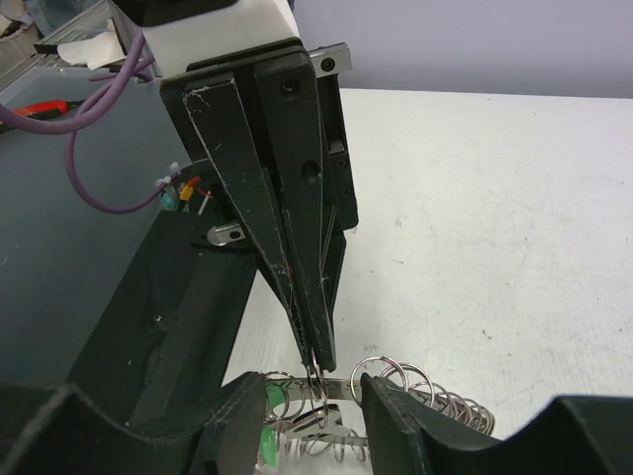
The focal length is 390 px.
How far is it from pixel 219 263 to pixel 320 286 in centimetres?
22.4

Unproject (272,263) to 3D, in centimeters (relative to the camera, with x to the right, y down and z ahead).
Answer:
(-1.6, 1.1, 15.2)

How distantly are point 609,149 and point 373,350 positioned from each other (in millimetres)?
381

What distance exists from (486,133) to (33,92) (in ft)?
1.991

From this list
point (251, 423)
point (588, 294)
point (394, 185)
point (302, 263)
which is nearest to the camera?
point (251, 423)

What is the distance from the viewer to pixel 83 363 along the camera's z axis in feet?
0.994

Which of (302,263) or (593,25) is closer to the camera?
(302,263)

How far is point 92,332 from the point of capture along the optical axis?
1.033 feet

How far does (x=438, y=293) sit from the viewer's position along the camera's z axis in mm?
339

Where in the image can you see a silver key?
(318, 420)

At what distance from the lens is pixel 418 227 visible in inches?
15.49

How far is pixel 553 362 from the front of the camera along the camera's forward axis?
0.970 ft

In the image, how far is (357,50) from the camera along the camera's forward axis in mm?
613

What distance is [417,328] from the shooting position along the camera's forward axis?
32.1 cm

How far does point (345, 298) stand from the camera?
13.59 inches

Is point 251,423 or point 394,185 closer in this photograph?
point 251,423

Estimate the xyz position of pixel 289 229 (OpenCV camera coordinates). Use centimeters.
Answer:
(-1.0, -0.3, 14.8)

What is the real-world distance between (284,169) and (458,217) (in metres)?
0.299

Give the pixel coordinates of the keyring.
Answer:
(457, 408)
